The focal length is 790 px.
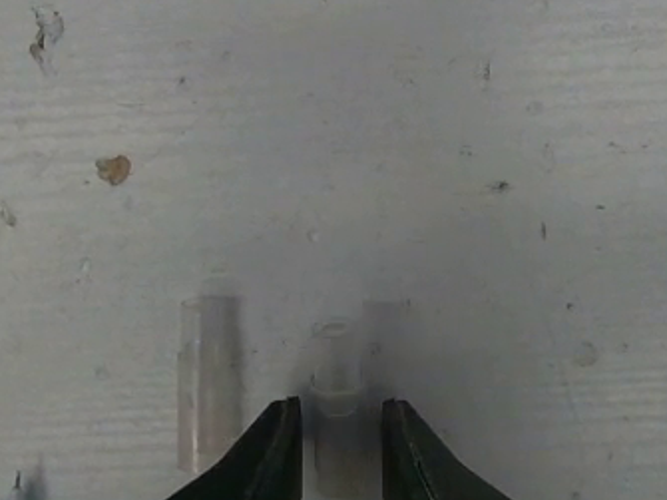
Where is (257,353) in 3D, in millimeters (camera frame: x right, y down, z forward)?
(-14, 20, 150)

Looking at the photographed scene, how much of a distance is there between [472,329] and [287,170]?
0.147ft

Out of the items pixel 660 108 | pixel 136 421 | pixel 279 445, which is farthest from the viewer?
pixel 136 421

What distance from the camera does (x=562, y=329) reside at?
143 millimetres

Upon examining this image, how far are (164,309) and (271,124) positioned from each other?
0.135 ft

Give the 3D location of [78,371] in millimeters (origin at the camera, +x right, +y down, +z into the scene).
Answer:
(-51, 24, 155)

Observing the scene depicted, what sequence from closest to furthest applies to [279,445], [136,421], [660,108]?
[279,445] < [660,108] < [136,421]

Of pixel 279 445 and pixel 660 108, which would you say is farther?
pixel 660 108

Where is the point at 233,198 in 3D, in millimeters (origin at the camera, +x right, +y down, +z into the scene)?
(-18, -9, 145)

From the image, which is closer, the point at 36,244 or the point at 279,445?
the point at 279,445

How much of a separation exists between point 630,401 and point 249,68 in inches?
3.64

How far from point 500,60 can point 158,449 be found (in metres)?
0.099

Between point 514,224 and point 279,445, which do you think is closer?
point 279,445

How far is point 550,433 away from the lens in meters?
0.146

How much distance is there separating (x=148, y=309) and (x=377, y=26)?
0.068 metres

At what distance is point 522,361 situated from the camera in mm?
145

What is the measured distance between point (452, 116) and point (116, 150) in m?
0.062

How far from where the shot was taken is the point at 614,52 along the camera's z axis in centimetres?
13.3

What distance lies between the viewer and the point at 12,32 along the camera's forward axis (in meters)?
0.144

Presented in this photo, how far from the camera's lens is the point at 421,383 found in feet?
0.484

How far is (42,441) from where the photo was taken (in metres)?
0.159

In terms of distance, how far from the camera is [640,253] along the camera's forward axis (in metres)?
0.138

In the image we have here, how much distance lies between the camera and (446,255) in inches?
5.61
